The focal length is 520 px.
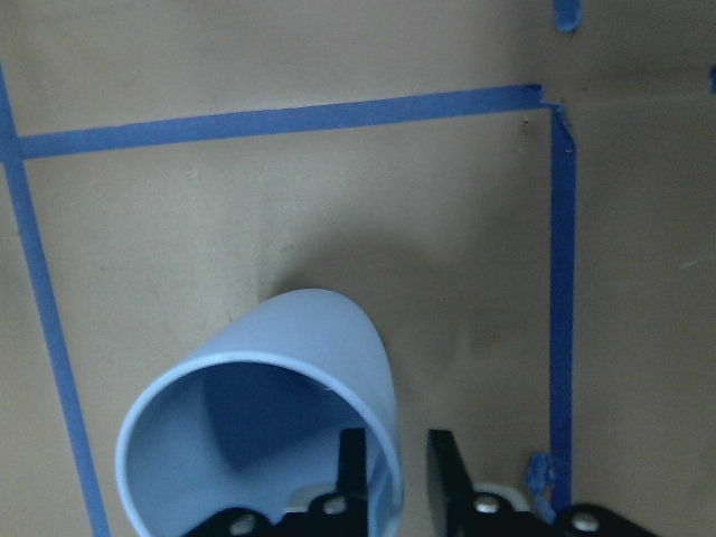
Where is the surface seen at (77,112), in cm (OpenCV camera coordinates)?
(-12.3, -6.7, 22.3)

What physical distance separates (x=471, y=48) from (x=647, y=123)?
7.6cm

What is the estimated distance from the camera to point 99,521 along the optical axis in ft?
0.906

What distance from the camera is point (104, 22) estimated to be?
21.3 centimetres

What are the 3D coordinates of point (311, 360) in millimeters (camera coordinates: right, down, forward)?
(-13, 24, 133)

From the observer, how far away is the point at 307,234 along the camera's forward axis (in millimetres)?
228

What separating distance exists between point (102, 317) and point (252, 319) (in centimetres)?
11.5

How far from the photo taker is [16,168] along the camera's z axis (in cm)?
23.1

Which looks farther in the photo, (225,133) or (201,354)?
(225,133)

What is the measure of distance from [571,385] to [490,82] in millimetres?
138

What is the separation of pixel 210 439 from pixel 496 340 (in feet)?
0.417

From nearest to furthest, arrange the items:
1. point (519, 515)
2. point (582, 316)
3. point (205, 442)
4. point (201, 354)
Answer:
point (519, 515) → point (201, 354) → point (205, 442) → point (582, 316)

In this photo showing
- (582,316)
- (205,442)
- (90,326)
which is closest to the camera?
(205,442)

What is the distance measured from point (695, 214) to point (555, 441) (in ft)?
0.385

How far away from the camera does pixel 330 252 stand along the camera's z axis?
22.9cm

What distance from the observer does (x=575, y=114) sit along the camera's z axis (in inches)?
8.12

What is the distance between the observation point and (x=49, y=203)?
0.234 m

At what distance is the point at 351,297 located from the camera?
23.3cm

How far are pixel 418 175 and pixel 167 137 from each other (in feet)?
0.358

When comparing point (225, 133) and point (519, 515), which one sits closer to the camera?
point (519, 515)

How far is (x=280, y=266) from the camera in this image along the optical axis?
0.763 ft

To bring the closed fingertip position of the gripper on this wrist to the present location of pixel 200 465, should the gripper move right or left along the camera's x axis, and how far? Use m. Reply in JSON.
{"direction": "left", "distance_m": 0.065}

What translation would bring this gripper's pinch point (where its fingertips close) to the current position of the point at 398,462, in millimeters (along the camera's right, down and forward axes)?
(-2, -7, -25)

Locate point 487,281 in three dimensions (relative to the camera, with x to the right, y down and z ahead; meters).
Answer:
(0.054, 0.006, 0.226)

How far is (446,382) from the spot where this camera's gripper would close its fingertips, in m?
0.084

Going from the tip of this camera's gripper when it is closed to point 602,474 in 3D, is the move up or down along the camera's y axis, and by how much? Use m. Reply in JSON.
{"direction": "down", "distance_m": 0.040}

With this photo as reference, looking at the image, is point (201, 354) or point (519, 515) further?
point (201, 354)
